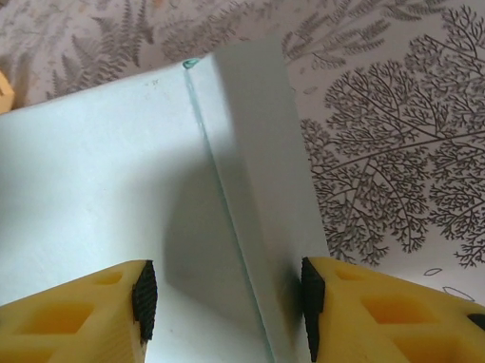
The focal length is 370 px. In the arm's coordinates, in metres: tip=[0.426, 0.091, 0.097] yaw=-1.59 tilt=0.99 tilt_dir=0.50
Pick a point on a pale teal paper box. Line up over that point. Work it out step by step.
Pale teal paper box: at (173, 165)
Spot straight below the gripper: (228, 276)
Gap right in the picture ≈ -0.006 m
Gap up in the picture ≈ 0.027 m
Picture right, in the arm's axes = (cos(yaw), sin(yaw)) = (cos(-1.59), sin(-1.59)) = (-0.019, -1.000)
Picture up, in the arm's axes = (-sin(yaw), cos(yaw)) = (1.000, -0.019)
Move = gap right · picture right + gap up · picture up = -0.006 · (-0.019, -1.000) + 0.027 · (1.000, -0.019) = (0.027, 0.005) m
New position = tip + move = (0.426, 0.091) + (0.027, 0.005) = (0.453, 0.096) m
Distance to move = √(0.027² + 0.005²) = 0.027 m
Lined up already (within 0.02 m)? 0.027 ≥ 0.02, so no
